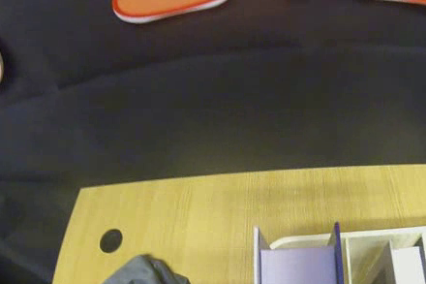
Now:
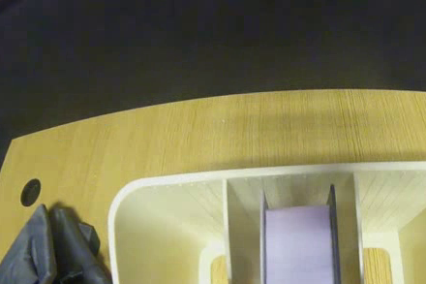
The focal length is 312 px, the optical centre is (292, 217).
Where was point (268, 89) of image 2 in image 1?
[329, 166]
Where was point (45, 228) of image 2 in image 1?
[150, 275]
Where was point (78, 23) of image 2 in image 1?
[194, 104]
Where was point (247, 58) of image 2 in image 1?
[321, 144]
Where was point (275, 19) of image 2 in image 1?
[349, 118]
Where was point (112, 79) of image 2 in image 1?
[204, 151]
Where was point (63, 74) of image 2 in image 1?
[161, 141]
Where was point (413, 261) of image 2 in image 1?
out of view
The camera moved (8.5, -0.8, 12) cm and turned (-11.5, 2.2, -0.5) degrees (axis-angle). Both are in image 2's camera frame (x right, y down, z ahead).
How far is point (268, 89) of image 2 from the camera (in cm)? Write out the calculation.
Match in image 1: (329, 166)
Lens distortion: too large to triangulate
Depth by eye ≈ 42.5 cm
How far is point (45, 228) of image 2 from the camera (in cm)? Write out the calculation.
Match in image 1: (150, 275)
Lens distortion: too large to triangulate
Depth by eye ≈ 31.6 cm
